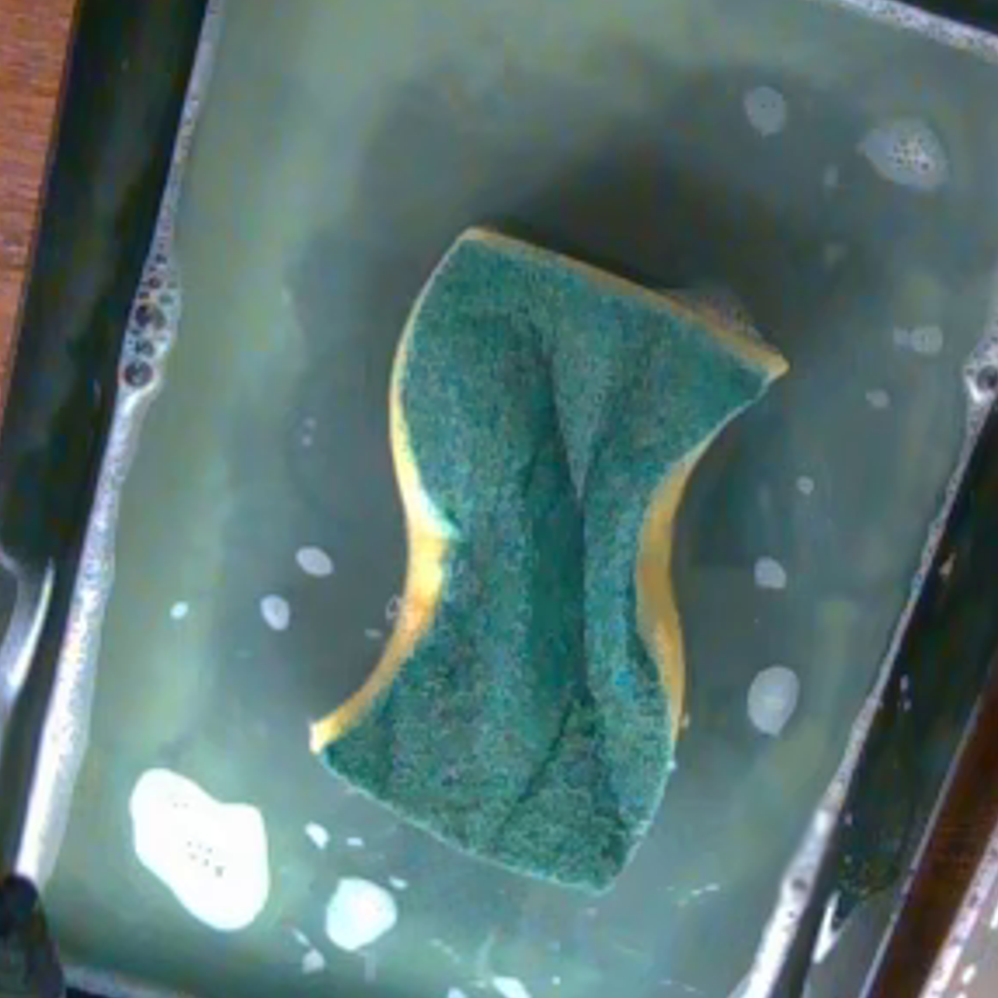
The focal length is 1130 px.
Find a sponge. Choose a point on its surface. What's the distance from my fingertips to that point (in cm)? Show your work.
Where the fingertips would meet: at (606, 933), depth ≈ 9.5 cm
Sponge: at (551, 551), depth ≈ 21.4 cm
Ahead = object depth − fingertip depth = 21.4 − 9.5 = 11.9 cm
Right of the fingertips ≈ -1.2 cm
Down from the fingertips ≈ -3.0 cm
Straight-line distance = √(ahead² + right² + down²) = √(11.9² + (-1.2)² + (-3.0)²) = 12.3 cm
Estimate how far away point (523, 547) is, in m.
0.214
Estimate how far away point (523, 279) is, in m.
0.205
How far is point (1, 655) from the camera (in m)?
0.232
